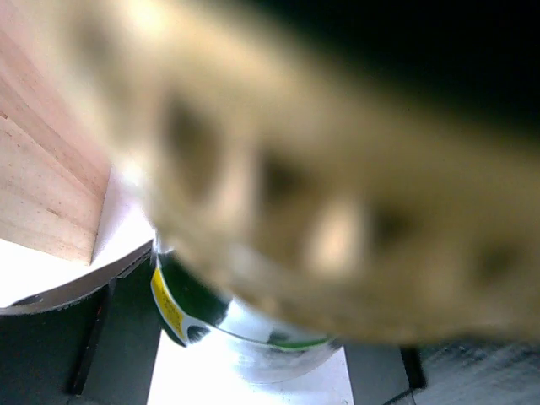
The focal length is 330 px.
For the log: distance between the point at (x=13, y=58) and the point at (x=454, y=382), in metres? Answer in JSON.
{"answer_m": 0.143}
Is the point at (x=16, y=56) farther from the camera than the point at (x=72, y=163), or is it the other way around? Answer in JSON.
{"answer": "point at (x=72, y=163)"}
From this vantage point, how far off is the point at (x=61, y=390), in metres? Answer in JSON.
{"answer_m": 0.061}
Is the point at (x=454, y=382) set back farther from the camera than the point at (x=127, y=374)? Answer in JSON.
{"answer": false}
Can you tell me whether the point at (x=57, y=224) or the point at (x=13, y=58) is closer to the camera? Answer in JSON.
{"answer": "point at (x=13, y=58)"}
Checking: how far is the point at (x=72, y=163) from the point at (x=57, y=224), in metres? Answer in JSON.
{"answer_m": 0.029}
